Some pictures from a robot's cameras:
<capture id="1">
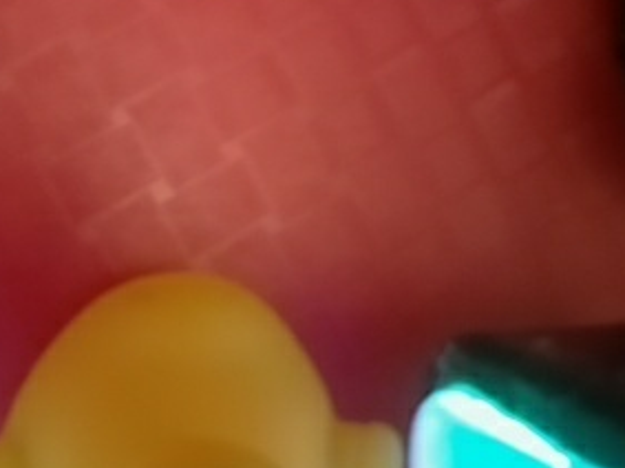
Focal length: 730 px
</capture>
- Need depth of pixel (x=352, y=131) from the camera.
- 72mm
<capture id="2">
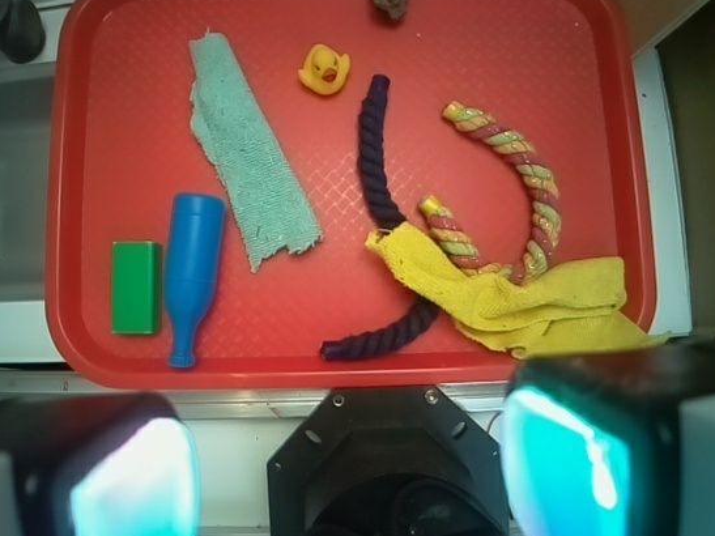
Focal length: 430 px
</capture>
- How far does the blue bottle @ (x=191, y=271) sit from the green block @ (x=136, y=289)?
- 41mm
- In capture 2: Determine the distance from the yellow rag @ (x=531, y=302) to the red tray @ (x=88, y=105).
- 335mm
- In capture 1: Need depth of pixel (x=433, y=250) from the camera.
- 76mm
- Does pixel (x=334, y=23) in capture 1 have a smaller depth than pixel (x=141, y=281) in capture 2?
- Yes
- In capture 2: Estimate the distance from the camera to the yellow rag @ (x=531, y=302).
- 278mm
